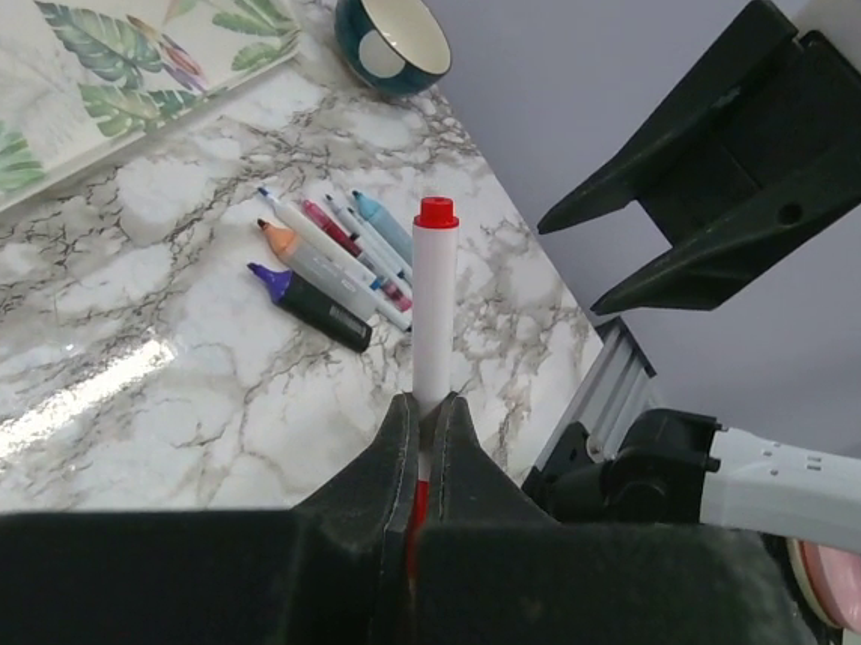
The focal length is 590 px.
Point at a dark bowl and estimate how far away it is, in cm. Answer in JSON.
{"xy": [390, 38], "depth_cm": 54.8}
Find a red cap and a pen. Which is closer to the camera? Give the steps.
Red cap: at (434, 217), depth ~ 12.0 cm
Pen: at (294, 293), depth ~ 38.9 cm
Depths: 12.0 < 38.9
Answer: red cap
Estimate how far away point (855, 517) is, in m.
0.37
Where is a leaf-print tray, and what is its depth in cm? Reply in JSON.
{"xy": [92, 56], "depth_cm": 35.7}
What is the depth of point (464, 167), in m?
0.64
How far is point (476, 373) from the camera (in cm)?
51.8
